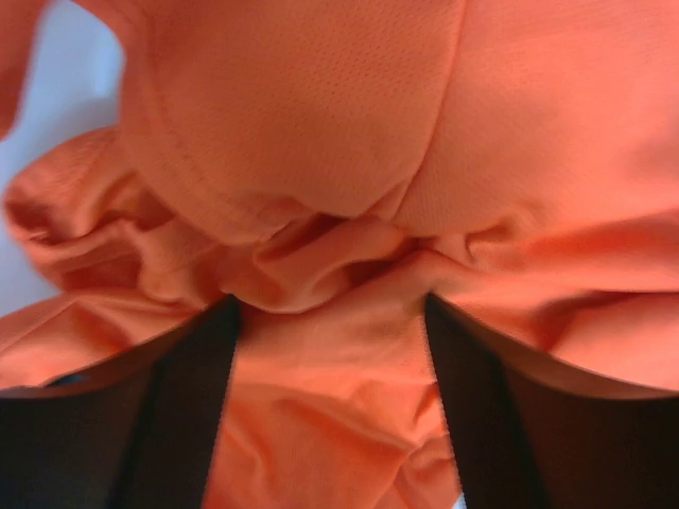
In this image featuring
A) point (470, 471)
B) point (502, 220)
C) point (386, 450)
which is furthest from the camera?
point (386, 450)

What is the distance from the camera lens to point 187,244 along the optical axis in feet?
0.410

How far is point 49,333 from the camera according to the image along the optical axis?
0.134 meters

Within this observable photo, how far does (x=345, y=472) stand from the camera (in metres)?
0.170

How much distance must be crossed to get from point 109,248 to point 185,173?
4.1 centimetres

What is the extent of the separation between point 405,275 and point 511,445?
0.203ft

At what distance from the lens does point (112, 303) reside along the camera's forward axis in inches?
5.24

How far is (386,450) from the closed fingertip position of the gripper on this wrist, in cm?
6.9

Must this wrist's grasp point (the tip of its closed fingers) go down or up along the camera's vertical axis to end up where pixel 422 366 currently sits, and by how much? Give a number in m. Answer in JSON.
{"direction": "down", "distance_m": 0.019}

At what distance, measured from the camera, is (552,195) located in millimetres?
108

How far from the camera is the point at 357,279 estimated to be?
130mm

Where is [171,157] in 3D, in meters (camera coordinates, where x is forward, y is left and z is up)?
(0.107, 0.043, 0.025)

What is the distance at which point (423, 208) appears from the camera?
11.4cm

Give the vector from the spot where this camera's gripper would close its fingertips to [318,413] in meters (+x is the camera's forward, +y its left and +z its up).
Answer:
(0.019, 0.006, -0.046)

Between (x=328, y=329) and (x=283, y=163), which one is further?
(x=328, y=329)

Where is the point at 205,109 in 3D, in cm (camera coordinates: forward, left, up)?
(10.2, 3.2, 3.6)

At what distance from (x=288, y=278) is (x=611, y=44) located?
10.1 cm

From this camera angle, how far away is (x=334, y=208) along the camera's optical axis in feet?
0.368

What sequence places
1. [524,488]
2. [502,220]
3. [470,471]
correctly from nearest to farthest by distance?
1. [524,488]
2. [470,471]
3. [502,220]

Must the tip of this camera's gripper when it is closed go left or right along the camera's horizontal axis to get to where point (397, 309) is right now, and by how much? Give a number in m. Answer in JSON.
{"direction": "right", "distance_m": 0.021}

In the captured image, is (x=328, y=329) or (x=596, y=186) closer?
(x=596, y=186)

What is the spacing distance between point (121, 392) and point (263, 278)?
6.2cm

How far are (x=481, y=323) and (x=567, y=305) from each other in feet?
0.153

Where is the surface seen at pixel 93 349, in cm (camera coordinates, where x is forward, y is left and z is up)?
(13.8, 8.2, -3.3)

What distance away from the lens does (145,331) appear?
5.41 inches

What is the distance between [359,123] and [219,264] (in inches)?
2.48

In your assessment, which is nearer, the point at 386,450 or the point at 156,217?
the point at 156,217
